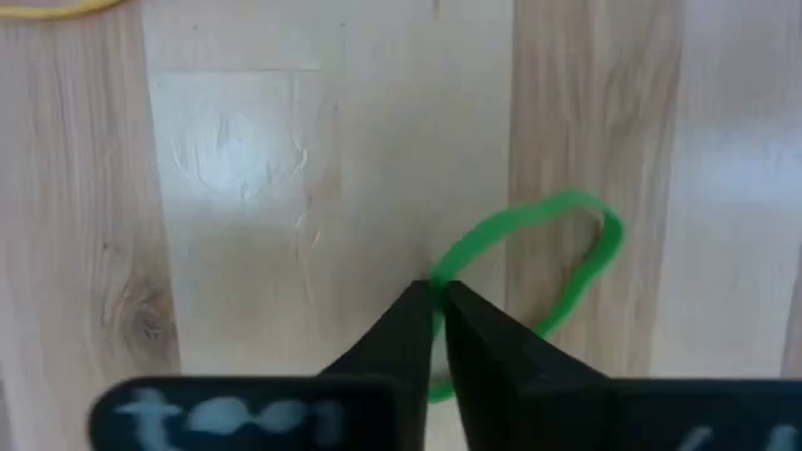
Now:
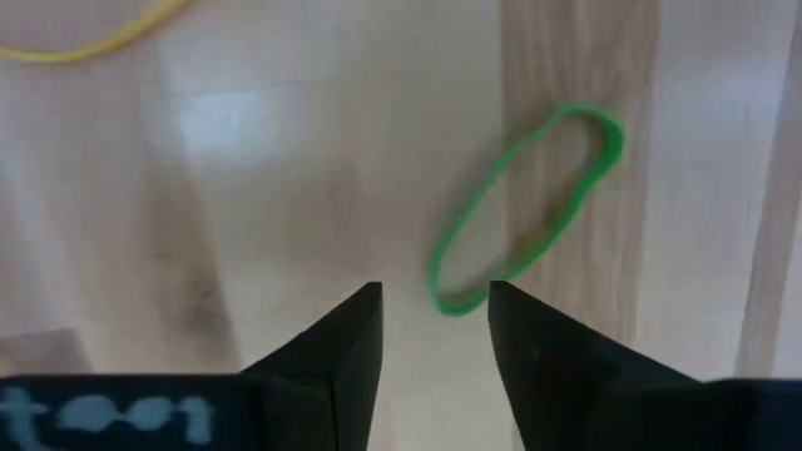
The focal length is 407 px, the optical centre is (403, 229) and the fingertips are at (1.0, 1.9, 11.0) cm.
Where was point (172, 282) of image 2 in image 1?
[116, 281]
